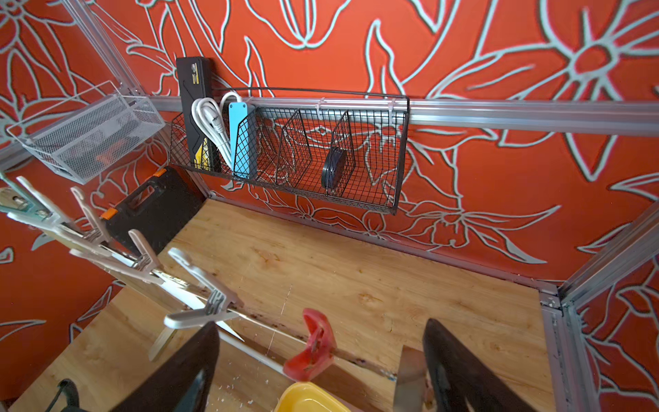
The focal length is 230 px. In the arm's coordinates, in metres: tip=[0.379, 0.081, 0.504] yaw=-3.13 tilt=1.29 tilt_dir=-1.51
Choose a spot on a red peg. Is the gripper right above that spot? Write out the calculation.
Red peg: pixel (313, 347)
Going straight down, the gripper lands at: (335, 361)
Gap right in the image ≈ -0.011 m
Gap up in the image ≈ 0.004 m
Image right, in the arm's axes = (cos(yaw), sin(yaw)) = (cos(-3.13), sin(-3.13)) = (-1.000, -0.012)
Image up, in the arm's axes = (-sin(yaw), cos(yaw)) = (0.012, -1.000)
Move = gap right * image right + gap up * image up = -0.011 * (-1.000, -0.012) + 0.004 * (0.012, -1.000) = (0.011, -0.004) m
Goal = tip + move = (0.379, 0.081) + (0.011, -0.004) = (0.390, 0.077) m
Length of the move = sqrt(0.011^2 + (-0.004)^2) = 0.012 m
Lined up (within 0.02 m)? 0.012 < 0.02, so yes
